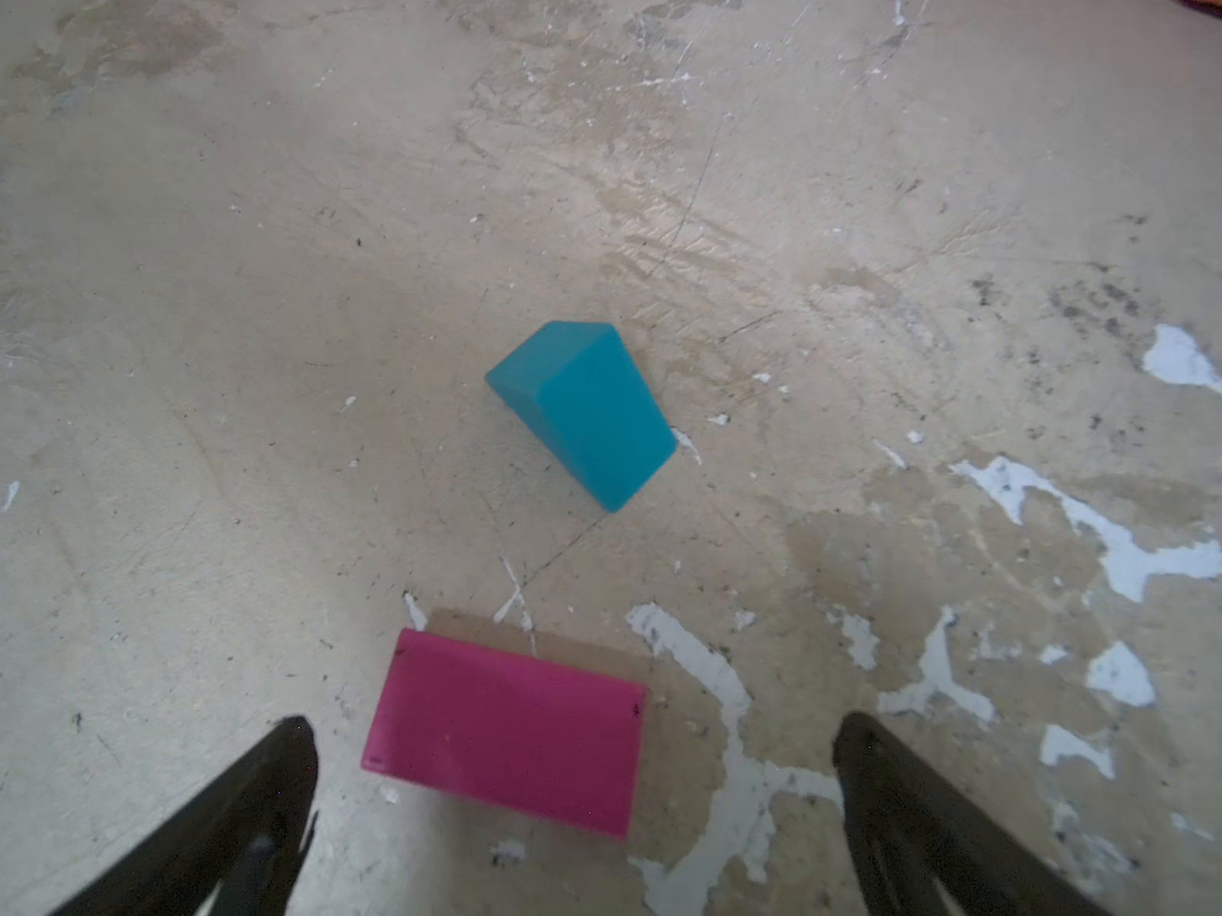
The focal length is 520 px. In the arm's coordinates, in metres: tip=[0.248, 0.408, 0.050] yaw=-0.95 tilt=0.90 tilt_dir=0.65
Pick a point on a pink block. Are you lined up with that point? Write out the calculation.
Pink block: pixel (499, 727)
Going straight down, the gripper lands at: (571, 740)
Gap right in the picture ~ -0.017 m
Gap up in the picture ~ 0.002 m
Picture right, in the arm's axes = (cos(yaw), sin(yaw)) = (cos(-0.95), sin(-0.95)) = (0.582, -0.813)
Picture up, in the arm's axes = (-sin(yaw), cos(yaw)) = (0.813, 0.582)
Move = gap right * picture right + gap up * picture up = -0.017 * (0.582, -0.813) + 0.002 * (0.813, 0.582) = (-0.008, 0.015) m
New position = tip + move = (0.248, 0.408) + (-0.008, 0.015) = (0.240, 0.423) m
Distance to move = sqrt((-0.008)**2 + 0.015**2) = 0.017 m
Lined up (within 0.02 m)? 0.017 < 0.02, so yes
